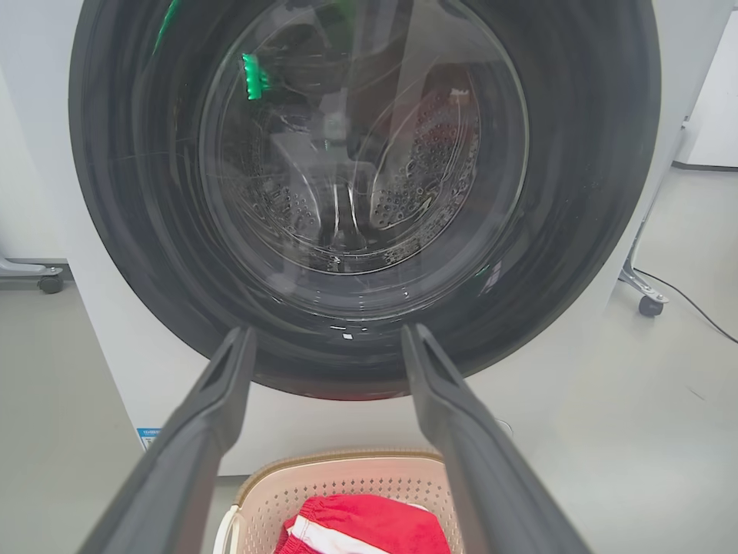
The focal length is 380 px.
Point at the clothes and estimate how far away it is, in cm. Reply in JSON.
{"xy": [368, 522], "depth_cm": 37.8}
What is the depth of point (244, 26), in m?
0.276
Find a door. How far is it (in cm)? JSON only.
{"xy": [137, 192], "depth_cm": 29.5}
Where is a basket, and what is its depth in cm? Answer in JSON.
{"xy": [337, 468], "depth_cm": 41.5}
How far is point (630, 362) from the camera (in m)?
0.760
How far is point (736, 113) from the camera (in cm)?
217.3
